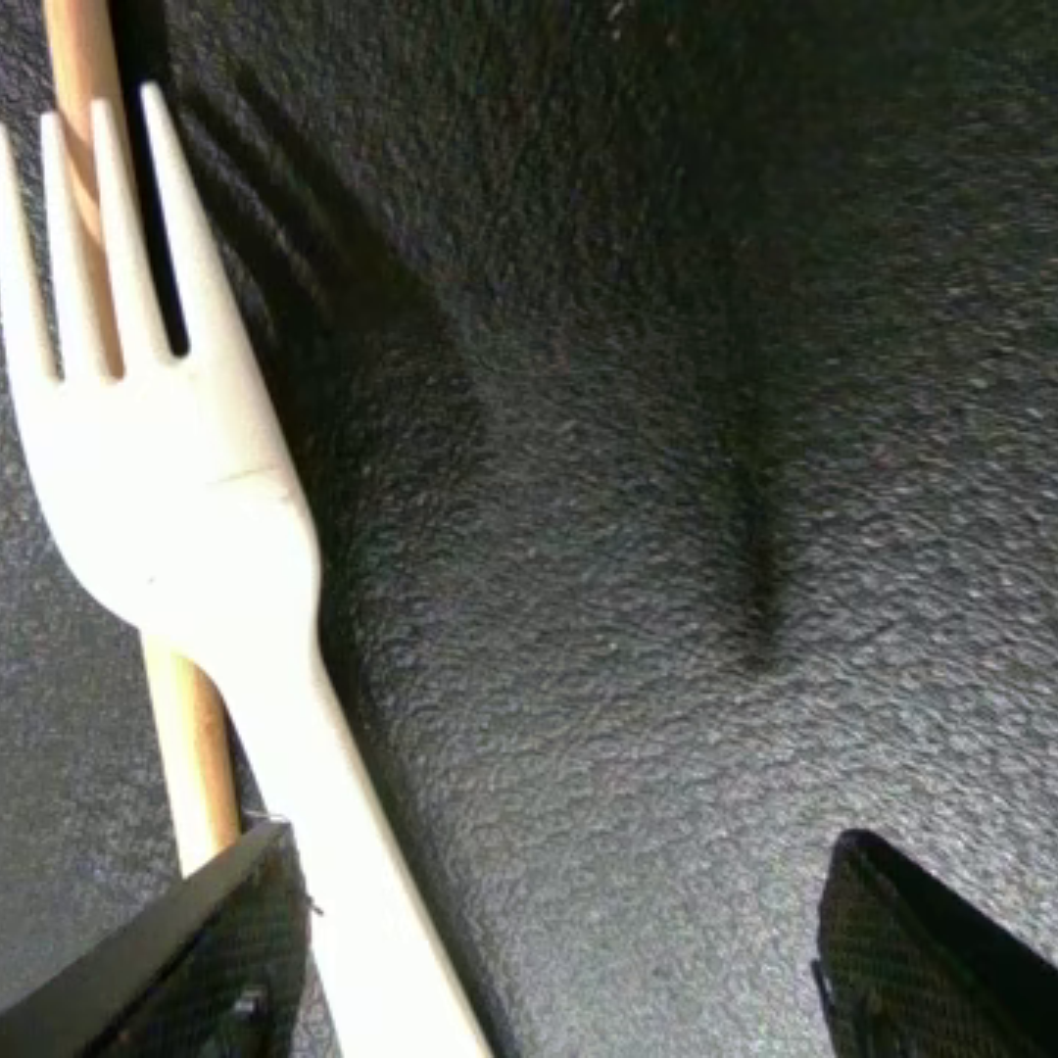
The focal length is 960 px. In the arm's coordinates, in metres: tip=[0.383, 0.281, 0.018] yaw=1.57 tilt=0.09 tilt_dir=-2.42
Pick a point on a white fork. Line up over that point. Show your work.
White fork: at (163, 471)
Going straight down, the gripper lands at: (573, 739)
Offset right in the image ≈ -0.041 m
Offset up in the image ≈ 0.037 m
Image right, in the arm's axes = (cos(yaw), sin(yaw)) = (cos(1.57), sin(1.57)) = (0.001, 1.000)
Image up, in the arm's axes = (-sin(yaw), cos(yaw)) = (-1.000, 0.001)
Move = offset right × image right + offset up × image up = -0.041 × (0.001, 1.000) + 0.037 × (-1.000, 0.001) = (-0.037, -0.041) m
Target = tip + move = (0.383, 0.281) + (-0.037, -0.041) = (0.346, 0.240) m
Distance to move = √((-0.037)² + (-0.041)²) = 0.055 m
Lined up before the move (within 0.02 m)? 0.055 ≥ 0.02, so no
